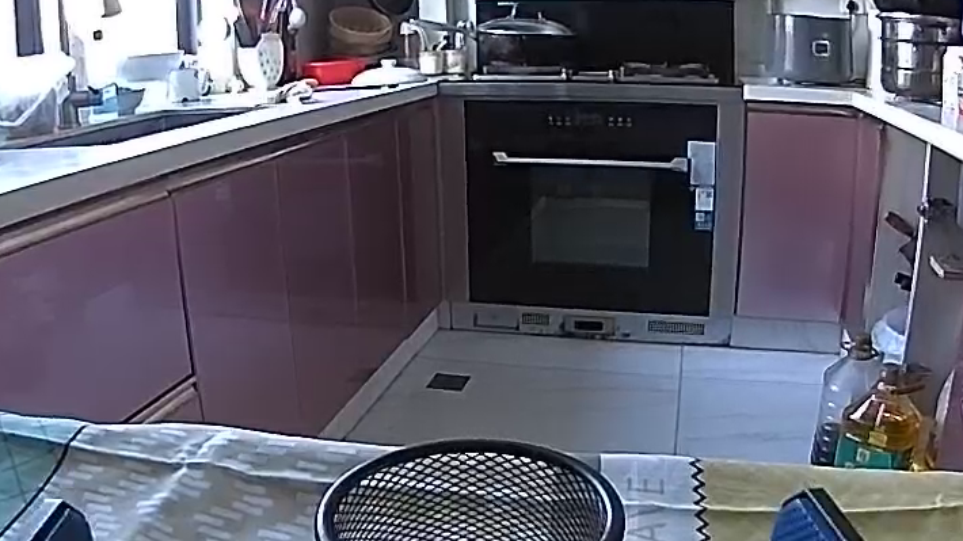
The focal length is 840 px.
Tell me the width of the oven seen at x=598, y=197 in the real world.
Answer: ~88 cm
Could you estimate how far the oven seen at x=598, y=197 is from the camera?
Answer: ~249 cm
